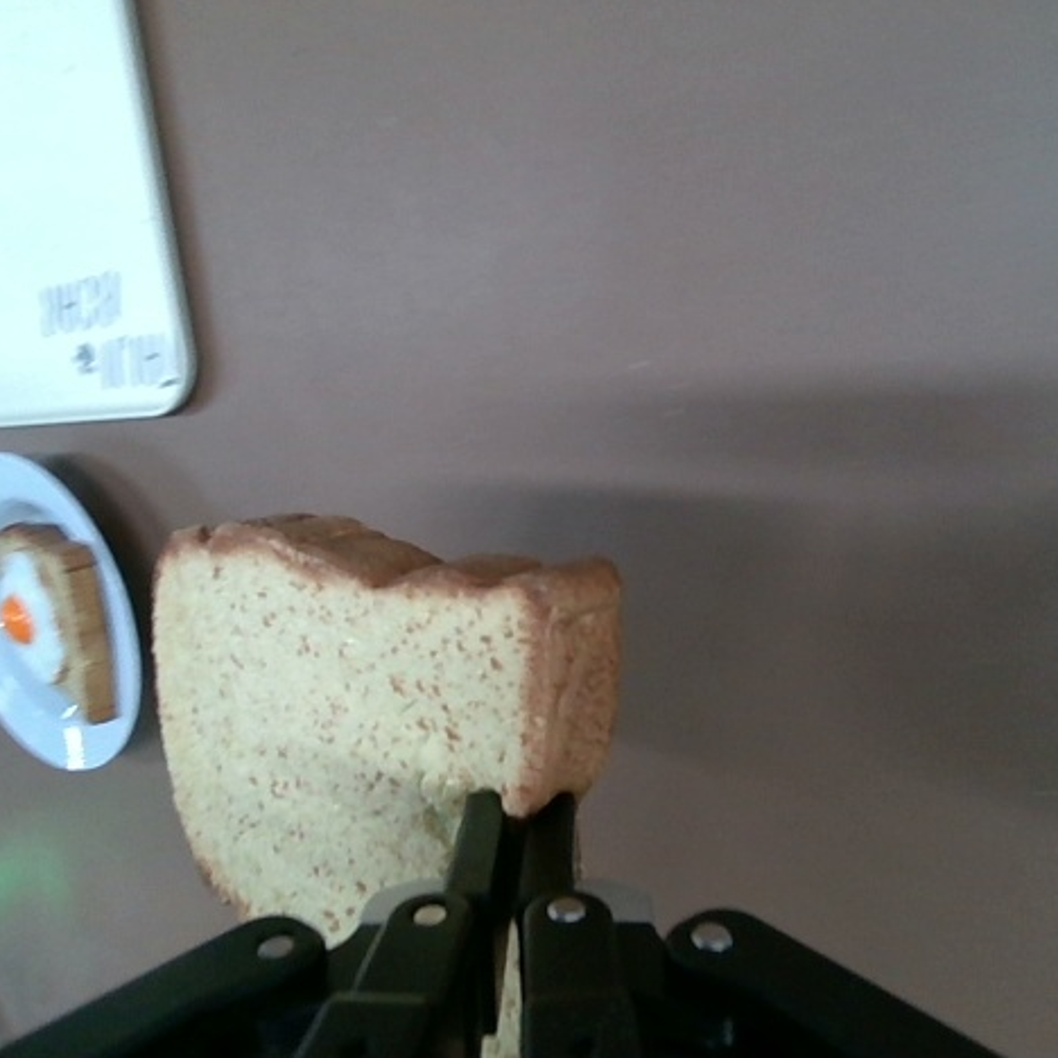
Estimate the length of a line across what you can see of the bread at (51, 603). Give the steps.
Real size: about 10.8 cm
Endpoints: (41, 525), (64, 693)
Apparent size = sqrt((64 - 41)^2 + (693 - 525)^2) = 170 px
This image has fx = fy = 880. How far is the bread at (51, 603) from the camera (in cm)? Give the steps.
Depth = focal length * real size / apparent size = 880 * 10.8 / 170 = 55.9 cm
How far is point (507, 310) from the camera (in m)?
0.382
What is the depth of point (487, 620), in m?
0.147
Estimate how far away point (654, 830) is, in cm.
40.4
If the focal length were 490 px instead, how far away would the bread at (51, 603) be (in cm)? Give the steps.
Depth = focal length * real size / apparent size = 490 * 10.8 / 170 = 31.1 cm
